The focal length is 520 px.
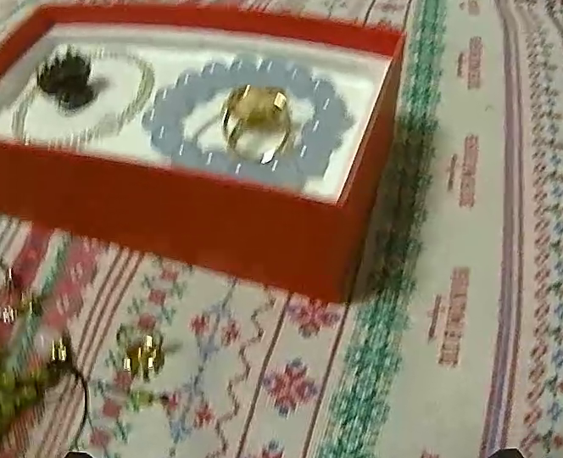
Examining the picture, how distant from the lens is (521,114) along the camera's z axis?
0.737ft

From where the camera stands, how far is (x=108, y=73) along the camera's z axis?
21.9 cm

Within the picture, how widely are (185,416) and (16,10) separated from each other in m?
0.353

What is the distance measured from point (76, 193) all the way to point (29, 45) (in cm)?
10.5

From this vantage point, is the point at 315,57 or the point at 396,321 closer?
the point at 396,321

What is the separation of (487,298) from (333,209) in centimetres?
7.4

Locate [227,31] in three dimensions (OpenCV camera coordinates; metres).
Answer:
(-0.023, -0.085, 0.211)

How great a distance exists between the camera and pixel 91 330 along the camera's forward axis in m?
0.185

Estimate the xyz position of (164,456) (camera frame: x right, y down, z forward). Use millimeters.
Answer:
(-39, 73, 155)

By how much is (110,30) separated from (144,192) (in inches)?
4.39

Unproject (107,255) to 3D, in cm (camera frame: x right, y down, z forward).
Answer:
(-7.1, 0.9, 20.4)

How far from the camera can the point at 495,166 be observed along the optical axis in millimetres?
210

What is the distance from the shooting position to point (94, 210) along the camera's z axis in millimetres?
185

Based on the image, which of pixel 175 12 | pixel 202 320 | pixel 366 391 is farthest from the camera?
pixel 175 12

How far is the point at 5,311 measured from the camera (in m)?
0.192

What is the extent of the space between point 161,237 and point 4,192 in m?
0.077

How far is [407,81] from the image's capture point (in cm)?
24.5

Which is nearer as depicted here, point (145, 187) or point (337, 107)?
point (145, 187)

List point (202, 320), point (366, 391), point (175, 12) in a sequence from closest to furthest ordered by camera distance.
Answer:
point (366, 391) → point (202, 320) → point (175, 12)

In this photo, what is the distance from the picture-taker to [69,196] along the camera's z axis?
0.598ft

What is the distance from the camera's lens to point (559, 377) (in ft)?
0.502

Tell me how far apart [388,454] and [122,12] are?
213mm

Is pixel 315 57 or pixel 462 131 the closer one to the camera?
pixel 315 57
